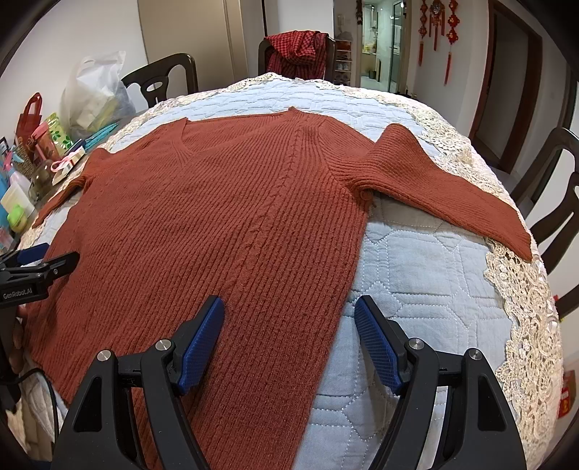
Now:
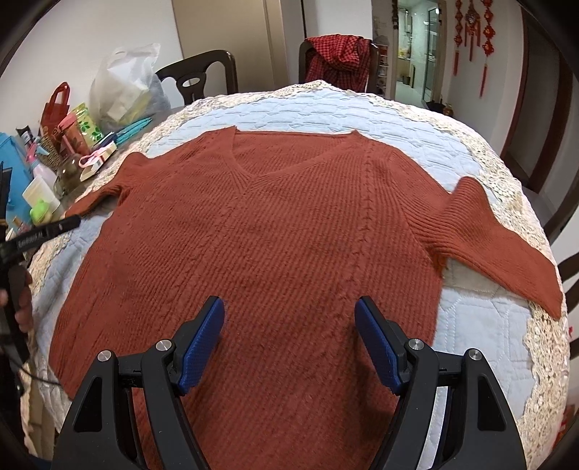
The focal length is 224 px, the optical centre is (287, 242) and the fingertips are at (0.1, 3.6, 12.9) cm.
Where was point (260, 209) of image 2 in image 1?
[195, 175]
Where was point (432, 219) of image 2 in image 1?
[354, 162]
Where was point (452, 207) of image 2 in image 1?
[375, 150]
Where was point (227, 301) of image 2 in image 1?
[158, 245]
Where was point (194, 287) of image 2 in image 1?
[134, 239]
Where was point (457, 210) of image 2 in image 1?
[379, 151]
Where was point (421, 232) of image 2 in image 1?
[341, 173]
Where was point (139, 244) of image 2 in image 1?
[96, 217]
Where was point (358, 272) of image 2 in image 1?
[273, 209]
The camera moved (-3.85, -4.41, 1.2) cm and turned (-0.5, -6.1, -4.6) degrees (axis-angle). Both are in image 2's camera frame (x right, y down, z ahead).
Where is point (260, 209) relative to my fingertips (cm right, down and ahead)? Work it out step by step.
Same point in image 1: (195, 175)
Lens distortion: too large to triangulate
Depth by eye ≈ 18.9 cm
Right of the camera = (x - centre x) × depth / focal length = (260 - 287) × 18.9 / 224 = -2.3 cm
Down from the camera = (y - centre y) × depth / focal length = (209 - 242) × 18.9 / 224 = -2.8 cm
Offset = (right, down, depth) - fingertips = (-2.3, -2.8, 18.9) - (0.1, 3.6, 12.9) = (-2.4, -6.4, 6.0) cm
Would closing now pinch that exact spot? no
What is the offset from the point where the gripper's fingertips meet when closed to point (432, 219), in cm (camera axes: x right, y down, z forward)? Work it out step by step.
Same point in image 1: (354, 162)
Lens distortion: noticeable, but triangulation still works here
With the camera's turn undone = (354, 162) rotated by (0.5, 6.1, 4.6) degrees = (388, 163)
Disparity in y = 163 - 219 = -56 px
Pixels from centre = 163 - 242 = -79 px
Depth = (focal length × move down - pixels from centre × move ahead) / disparity = (224 × (-4.41) - (-79) × 1.2) / (-56) = (-987.84 - (-94.8)) / (-56) = -893.04 / (-56) = 15.9 cm
Right of the camera ≈ 12.2 cm
Down from the camera ≈ -2.0 cm
Offset = (right, down, depth) - fingertips = (12.2, -2.0, 15.9) - (0.1, 3.6, 12.9) = (12.1, -5.6, 3.0) cm
Would closing now pinch that exact spot? no
